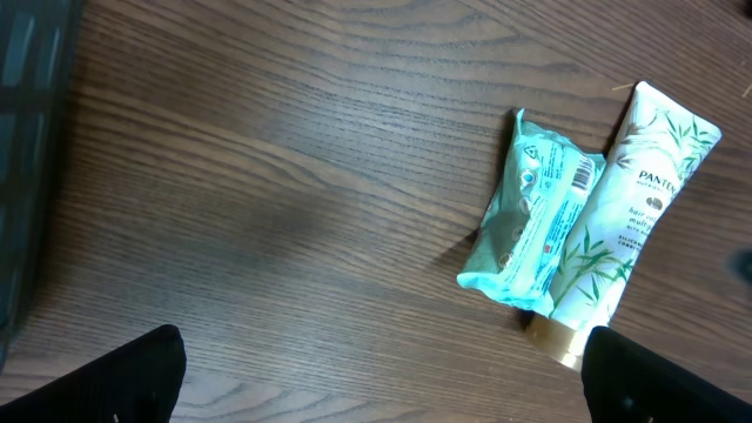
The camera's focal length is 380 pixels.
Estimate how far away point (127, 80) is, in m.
0.206
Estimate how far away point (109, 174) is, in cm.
21.4
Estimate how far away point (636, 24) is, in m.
0.269
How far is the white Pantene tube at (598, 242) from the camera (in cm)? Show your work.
True size ≈ 20.9 cm
Edges: (537, 344), (681, 107)
Size in pixels = √((681 - 537)² + (344 - 107)²) = 277 px
Depth = focal length × true size / size in pixels = 380 × 20.9 / 277 = 28.7 cm
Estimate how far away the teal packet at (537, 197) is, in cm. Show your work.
True size ≈ 12.0 cm
Edges: (496, 299), (562, 136)
Size in pixels = √((562 - 496)² + (299 - 136)²) = 176 px
Depth = focal length × true size / size in pixels = 380 × 12.0 / 176 = 25.9 cm
